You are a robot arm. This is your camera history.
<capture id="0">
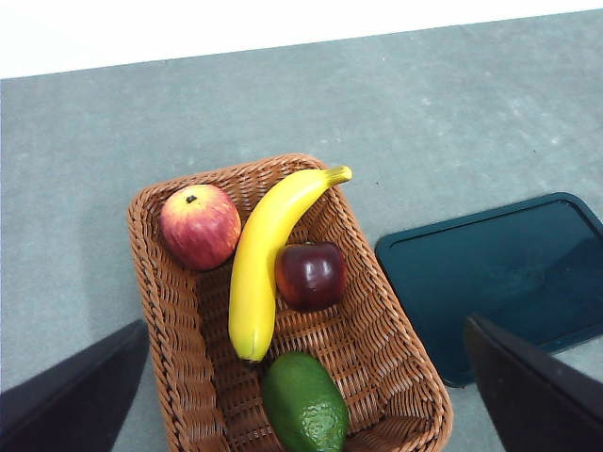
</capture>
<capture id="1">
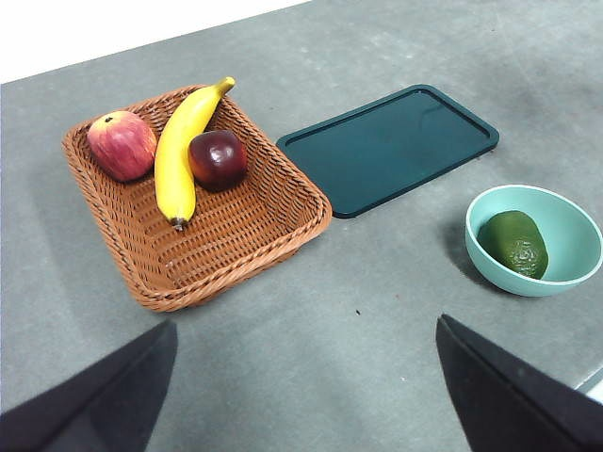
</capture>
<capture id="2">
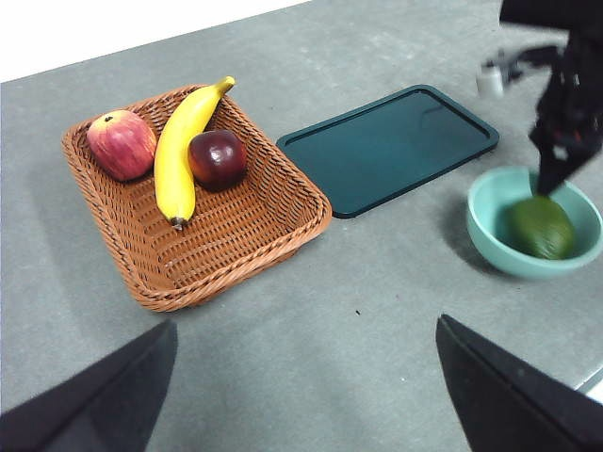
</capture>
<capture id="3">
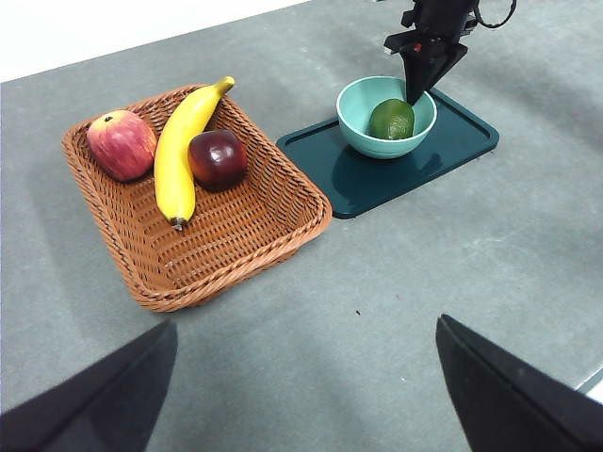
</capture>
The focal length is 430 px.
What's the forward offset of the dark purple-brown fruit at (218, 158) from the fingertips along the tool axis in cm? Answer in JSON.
{"result_cm": 35.1}
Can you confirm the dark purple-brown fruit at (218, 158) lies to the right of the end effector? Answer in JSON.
{"result": false}
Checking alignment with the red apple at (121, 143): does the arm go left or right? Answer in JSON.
{"result": "left"}
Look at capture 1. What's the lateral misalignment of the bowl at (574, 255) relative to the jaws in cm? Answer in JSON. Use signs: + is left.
{"left_cm": -25.6}
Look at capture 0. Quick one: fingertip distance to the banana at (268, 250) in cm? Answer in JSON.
{"result_cm": 26.6}
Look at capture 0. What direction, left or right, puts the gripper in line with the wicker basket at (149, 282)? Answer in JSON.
{"result": "left"}
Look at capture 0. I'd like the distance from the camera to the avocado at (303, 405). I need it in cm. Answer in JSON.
{"result_cm": 30.7}
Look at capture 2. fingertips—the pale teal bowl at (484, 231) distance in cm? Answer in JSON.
{"result_cm": 32.5}
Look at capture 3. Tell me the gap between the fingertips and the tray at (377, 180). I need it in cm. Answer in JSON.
{"result_cm": 41.5}
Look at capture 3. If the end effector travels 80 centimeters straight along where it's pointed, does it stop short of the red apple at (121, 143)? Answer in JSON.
{"result": false}
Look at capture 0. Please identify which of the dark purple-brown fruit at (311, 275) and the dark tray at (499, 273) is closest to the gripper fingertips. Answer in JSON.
{"result": "dark purple-brown fruit"}
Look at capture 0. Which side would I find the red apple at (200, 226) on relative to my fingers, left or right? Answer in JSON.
{"result": "left"}
